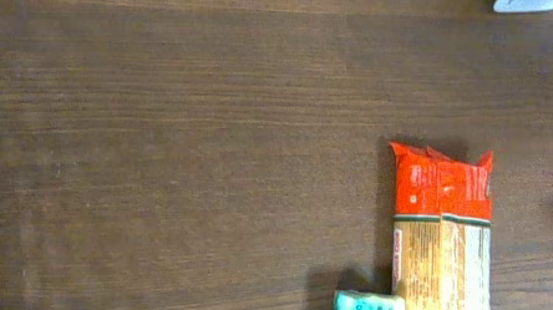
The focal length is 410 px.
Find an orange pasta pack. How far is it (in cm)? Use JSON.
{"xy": [444, 201], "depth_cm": 33.1}
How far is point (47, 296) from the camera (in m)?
0.302
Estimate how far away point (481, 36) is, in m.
0.398
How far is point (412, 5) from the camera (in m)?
0.388
